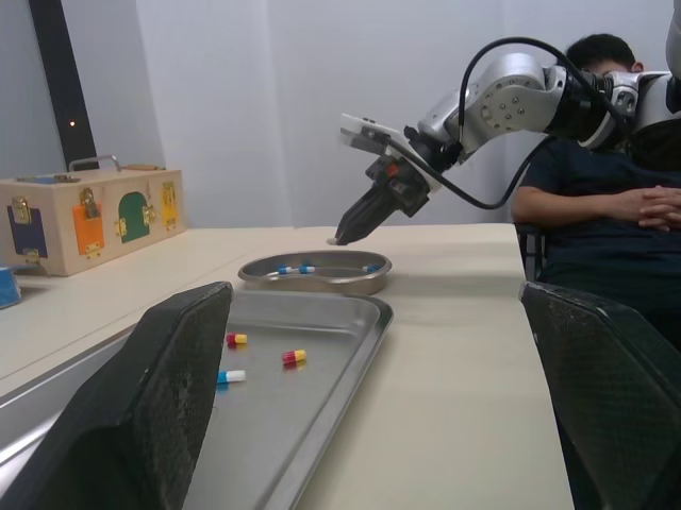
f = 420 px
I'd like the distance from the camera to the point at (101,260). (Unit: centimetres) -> 65.4 centimetres.
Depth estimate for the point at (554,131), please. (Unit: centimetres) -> 38.6 centimetres.
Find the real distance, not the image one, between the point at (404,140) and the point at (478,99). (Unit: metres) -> 0.074 metres.
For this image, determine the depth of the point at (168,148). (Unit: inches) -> 37.7 inches.
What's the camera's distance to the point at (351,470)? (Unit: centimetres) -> 20.6 centimetres.
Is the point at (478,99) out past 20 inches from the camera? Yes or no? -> No.
